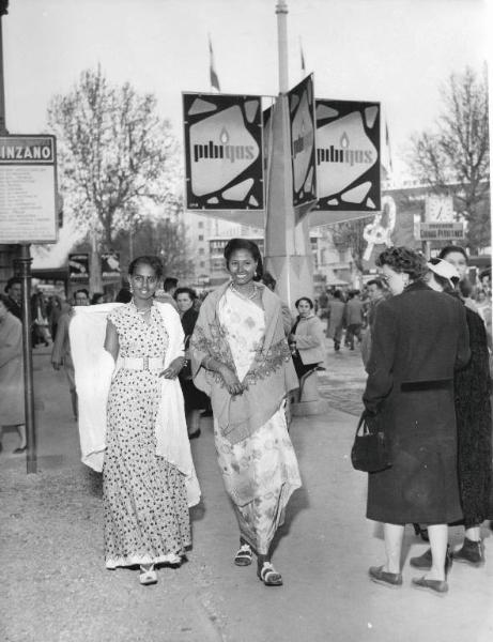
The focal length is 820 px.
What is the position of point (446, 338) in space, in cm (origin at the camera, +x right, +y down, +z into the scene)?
(101, 9, 416)

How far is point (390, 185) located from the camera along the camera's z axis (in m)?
39.6

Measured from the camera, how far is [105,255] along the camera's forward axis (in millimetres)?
24266

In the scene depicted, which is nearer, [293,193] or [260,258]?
[260,258]

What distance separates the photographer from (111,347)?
193 inches

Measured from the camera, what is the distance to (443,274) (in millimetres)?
4777

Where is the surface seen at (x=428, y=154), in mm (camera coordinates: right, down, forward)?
(7130, -6522, 32344)

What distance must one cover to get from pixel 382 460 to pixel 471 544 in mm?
968

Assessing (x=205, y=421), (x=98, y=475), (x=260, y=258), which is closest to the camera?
(x=260, y=258)

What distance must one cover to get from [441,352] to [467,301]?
132 centimetres

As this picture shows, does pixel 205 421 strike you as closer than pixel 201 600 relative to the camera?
No

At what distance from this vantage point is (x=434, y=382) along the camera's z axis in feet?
13.7

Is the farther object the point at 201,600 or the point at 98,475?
the point at 98,475

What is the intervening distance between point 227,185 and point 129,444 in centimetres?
693

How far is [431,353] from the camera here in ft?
13.6

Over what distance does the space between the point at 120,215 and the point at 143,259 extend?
2817cm

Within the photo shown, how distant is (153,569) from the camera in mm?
4664

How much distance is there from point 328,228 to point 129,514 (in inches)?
2442

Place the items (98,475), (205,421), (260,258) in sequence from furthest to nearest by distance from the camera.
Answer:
1. (205,421)
2. (98,475)
3. (260,258)

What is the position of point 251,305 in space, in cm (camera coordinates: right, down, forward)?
(3, -9, 474)

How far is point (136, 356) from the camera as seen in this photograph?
4.82 metres

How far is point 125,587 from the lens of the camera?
14.8ft

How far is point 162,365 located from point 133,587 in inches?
49.6
